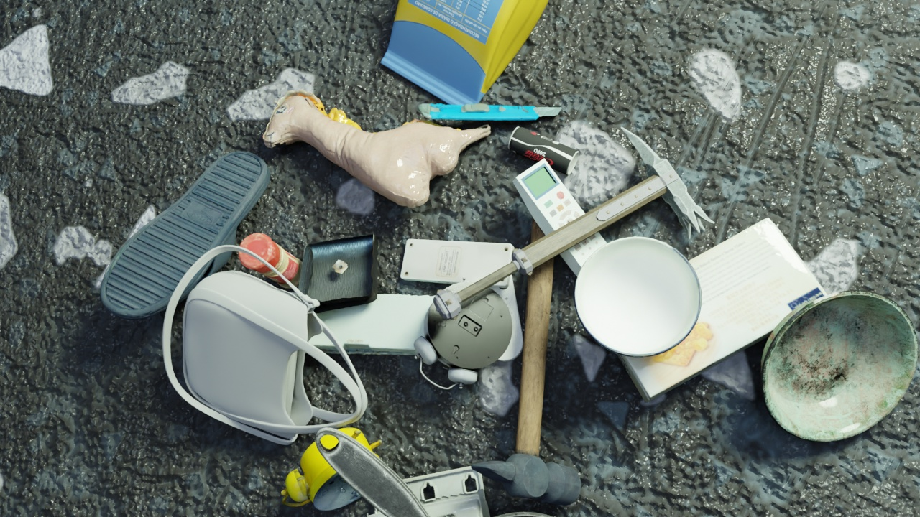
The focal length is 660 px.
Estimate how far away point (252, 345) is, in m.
0.670
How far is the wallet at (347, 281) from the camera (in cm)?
77.9
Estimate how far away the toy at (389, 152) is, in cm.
83.7
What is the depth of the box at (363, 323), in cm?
77.5
